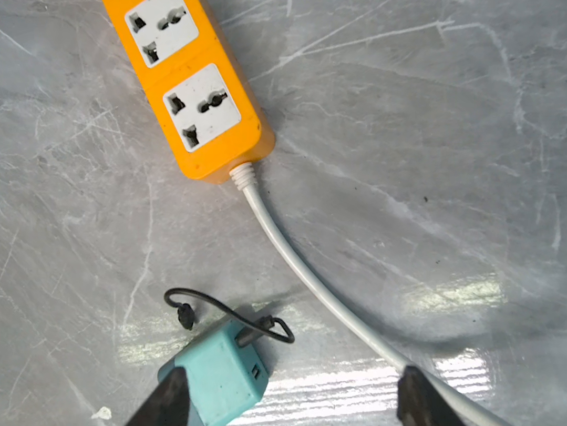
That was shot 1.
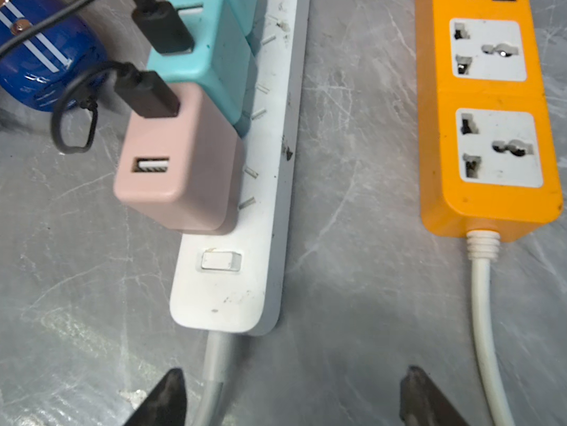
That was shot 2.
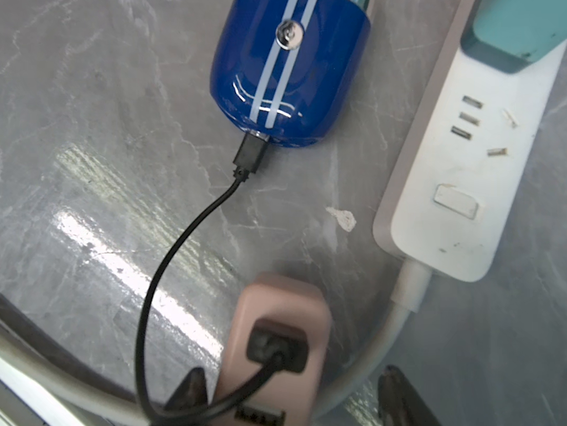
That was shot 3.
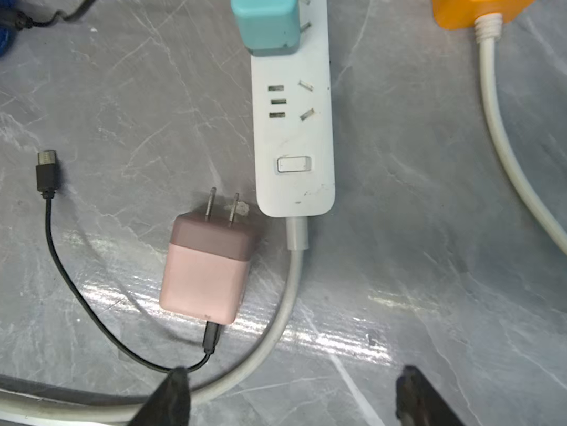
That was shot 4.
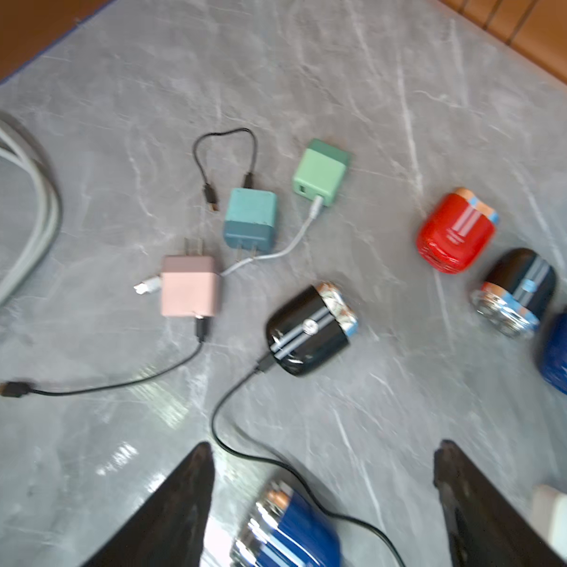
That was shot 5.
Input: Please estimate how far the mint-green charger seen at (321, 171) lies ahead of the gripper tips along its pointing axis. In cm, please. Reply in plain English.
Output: The gripper's remaining advance to be level with the mint-green charger seen at (321, 171) is 23.5 cm.
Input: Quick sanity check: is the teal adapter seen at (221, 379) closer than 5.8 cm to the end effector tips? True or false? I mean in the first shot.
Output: false
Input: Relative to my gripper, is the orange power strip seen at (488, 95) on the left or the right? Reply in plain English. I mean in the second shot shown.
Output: For alignment with the orange power strip seen at (488, 95), the direction of travel is right.
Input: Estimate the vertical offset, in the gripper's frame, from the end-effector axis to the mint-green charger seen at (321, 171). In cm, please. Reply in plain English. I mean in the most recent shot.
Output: In the gripper's frame, the mint-green charger seen at (321, 171) sits relative to its pointing line, up or down, at 3.9 cm up.
